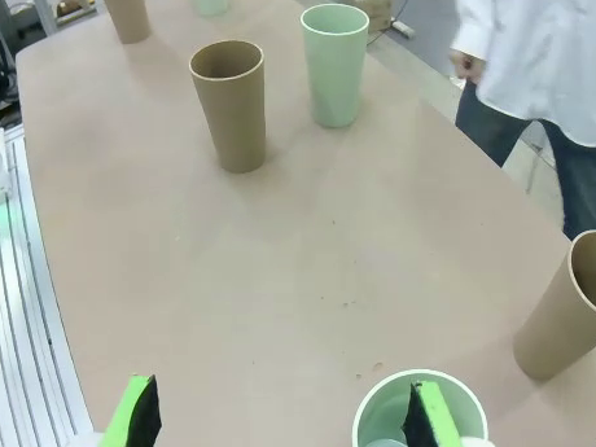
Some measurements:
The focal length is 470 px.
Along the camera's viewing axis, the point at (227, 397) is 44.5 centimeters out.
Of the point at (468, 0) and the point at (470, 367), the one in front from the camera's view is the point at (470, 367).
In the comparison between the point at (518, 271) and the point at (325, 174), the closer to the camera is the point at (518, 271).
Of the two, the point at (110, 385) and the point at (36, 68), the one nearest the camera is the point at (110, 385).
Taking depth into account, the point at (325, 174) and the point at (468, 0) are 43.0 centimeters apart.
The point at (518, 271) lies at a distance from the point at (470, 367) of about 12.0 centimeters.
